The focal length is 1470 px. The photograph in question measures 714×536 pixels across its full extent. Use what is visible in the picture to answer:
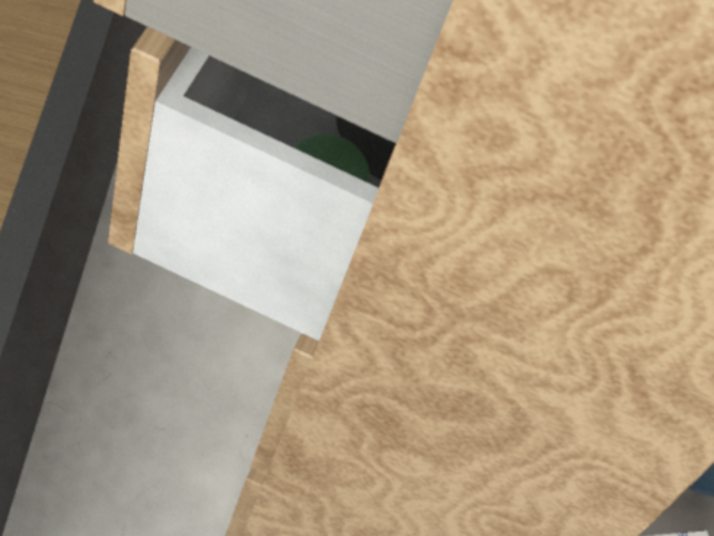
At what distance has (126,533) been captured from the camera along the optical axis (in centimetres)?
96.6

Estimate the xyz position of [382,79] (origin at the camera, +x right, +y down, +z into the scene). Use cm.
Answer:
(0.9, -6.7, 52.5)

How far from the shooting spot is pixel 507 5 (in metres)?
0.444

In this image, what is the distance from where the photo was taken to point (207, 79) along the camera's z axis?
626 millimetres

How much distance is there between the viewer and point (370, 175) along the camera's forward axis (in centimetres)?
73.5

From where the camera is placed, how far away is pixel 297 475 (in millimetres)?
757

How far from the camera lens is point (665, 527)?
104.8 cm

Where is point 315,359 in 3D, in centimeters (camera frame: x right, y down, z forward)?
(-1.9, 4.1, 65.7)

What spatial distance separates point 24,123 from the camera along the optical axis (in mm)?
2065

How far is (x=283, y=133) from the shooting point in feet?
2.418

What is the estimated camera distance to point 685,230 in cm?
49.2

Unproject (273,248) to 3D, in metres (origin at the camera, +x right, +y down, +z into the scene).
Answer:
(-0.036, -0.009, 0.639)
